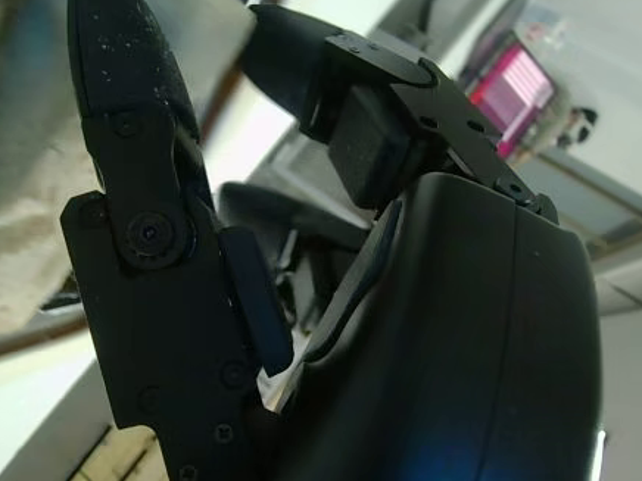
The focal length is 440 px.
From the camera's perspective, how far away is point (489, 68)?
1.557 meters

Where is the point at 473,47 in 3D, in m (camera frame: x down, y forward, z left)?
(-0.539, 1.324, -0.425)

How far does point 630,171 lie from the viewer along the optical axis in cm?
318.0

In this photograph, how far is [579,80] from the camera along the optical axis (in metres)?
2.855

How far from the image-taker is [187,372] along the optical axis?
71 millimetres

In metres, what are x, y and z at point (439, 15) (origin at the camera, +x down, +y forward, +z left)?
(-1.270, 2.664, -0.664)

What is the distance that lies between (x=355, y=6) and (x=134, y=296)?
0.630m

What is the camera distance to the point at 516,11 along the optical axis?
1484 millimetres

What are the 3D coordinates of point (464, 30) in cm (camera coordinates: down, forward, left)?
(-51.6, 116.2, -35.1)

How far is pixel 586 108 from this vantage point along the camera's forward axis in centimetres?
298.8

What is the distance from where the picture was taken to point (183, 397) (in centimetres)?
6.9

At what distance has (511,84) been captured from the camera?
5.211 ft

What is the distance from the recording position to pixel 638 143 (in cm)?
295.1
